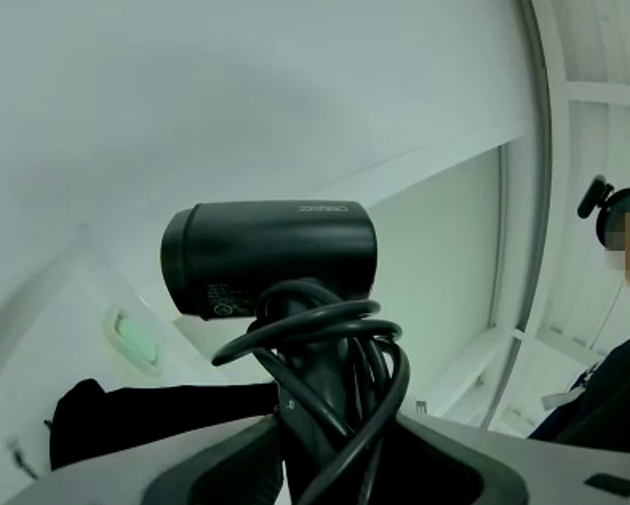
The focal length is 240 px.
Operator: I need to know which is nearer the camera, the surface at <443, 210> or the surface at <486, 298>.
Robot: surface at <443, 210>
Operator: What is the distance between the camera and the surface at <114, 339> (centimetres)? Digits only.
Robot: 29.7
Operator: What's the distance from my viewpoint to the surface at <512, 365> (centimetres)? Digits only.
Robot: 185.8
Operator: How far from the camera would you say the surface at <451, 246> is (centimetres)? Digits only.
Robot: 113.8
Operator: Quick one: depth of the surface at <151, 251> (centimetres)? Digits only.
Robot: 40.7
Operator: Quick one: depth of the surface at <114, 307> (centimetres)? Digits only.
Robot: 33.4
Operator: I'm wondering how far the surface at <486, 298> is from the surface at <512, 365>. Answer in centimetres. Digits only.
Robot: 107.9
